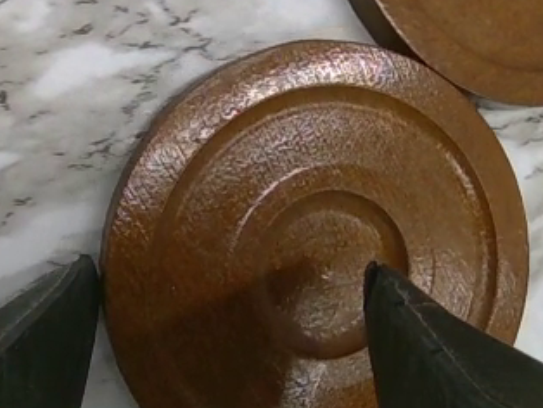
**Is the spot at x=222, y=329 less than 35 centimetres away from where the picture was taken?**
Yes.

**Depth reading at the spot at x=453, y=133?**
16.8 centimetres.

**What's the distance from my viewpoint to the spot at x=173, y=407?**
15.2 centimetres.

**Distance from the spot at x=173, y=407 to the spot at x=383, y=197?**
6.9 centimetres.

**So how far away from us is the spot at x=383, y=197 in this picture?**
16.5 centimetres.

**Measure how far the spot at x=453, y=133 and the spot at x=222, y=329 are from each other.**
7.4 centimetres.

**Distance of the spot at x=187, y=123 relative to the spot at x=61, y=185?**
3.2 centimetres.

